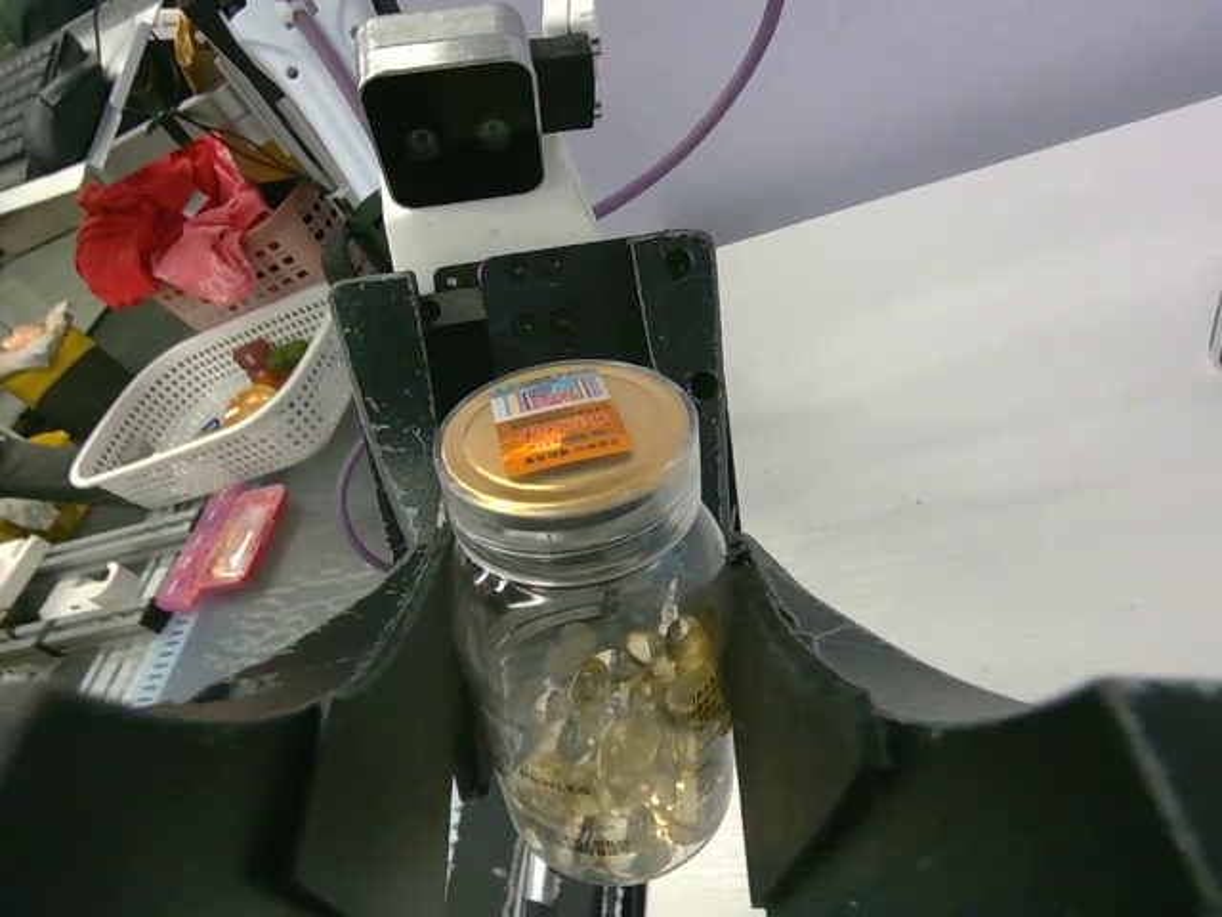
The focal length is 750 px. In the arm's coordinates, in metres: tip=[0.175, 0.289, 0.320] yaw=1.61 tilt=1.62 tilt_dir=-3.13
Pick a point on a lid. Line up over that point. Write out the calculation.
Lid: at (566, 459)
Going straight down, the gripper lands at: (843, 886)
Offset right in the picture ≈ 0.012 m, ignoring height (the point only appears left of the landing spot because of the viewpoint)
Offset up in the picture ≈ -0.017 m, ignoring height (the point only appears above the landing spot because of the viewpoint)
Picture right, in the arm's axes = (cos(yaw), sin(yaw)) = (cos(1.61), sin(1.61)) = (-0.039, 0.999)
Picture up, in the arm's axes = (-sin(yaw), cos(yaw)) = (-0.999, -0.039)
Move = offset right × picture right + offset up × picture up = 0.012 × (-0.039, 0.999) + (-0.017) × (-0.999, -0.039) = (0.017, 0.013) m
New position = tip + move = (0.175, 0.289) + (0.017, 0.013) = (0.192, 0.302) m
Length of the move = √(0.017² + 0.013²) = 0.021 m
Lined up before the move (within 0.02 m)? 0.021 ≥ 0.02, so no
